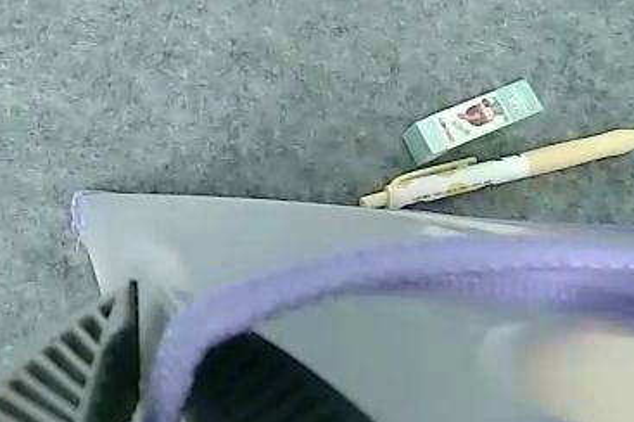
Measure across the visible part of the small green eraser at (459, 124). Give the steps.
True size: about 6.0 cm
Opposite edges: (408, 147), (535, 91)
Size in the image = sqrt((535 - 408)^2 + (147 - 91)^2) = 139 px
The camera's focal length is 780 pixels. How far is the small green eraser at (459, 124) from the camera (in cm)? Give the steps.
Depth = focal length * true size / size in the image = 780 * 6.0 / 139 = 33.7 cm
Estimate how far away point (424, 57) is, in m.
0.35
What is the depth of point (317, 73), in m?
0.34
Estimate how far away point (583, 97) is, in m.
0.36
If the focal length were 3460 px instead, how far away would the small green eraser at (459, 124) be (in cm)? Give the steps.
Depth = focal length * true size / size in the image = 3460 * 6.0 / 139 = 149.4 cm
